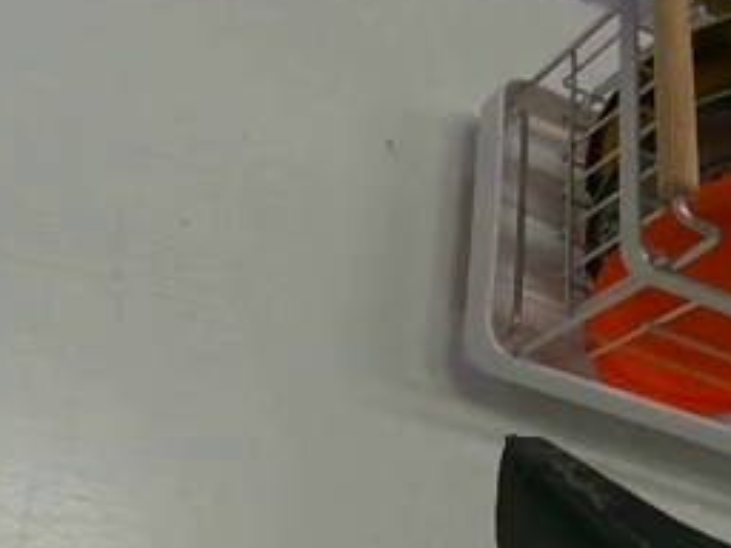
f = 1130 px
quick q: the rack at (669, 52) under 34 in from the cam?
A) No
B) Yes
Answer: B)
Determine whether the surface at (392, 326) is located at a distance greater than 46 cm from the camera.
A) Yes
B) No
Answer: A)
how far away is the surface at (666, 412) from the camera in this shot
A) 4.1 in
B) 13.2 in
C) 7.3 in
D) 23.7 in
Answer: D)
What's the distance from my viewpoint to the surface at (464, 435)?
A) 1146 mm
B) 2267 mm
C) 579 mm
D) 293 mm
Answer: C)
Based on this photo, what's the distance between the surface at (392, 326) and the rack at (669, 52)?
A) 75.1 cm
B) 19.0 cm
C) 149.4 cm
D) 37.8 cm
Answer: B)
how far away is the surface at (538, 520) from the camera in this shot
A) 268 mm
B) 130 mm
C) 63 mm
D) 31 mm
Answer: B)
